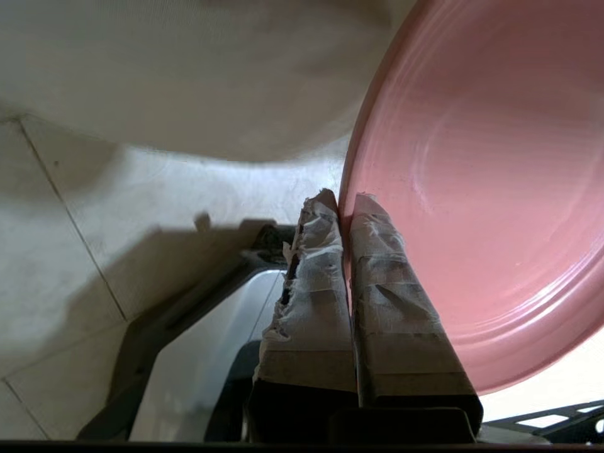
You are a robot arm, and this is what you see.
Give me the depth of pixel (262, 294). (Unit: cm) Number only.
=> 48.5
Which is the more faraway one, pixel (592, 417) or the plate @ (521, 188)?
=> pixel (592, 417)
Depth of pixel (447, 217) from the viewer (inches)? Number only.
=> 6.9
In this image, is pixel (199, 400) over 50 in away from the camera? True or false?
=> False
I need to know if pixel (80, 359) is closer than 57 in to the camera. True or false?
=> True
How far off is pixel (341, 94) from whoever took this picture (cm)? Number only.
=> 25.3
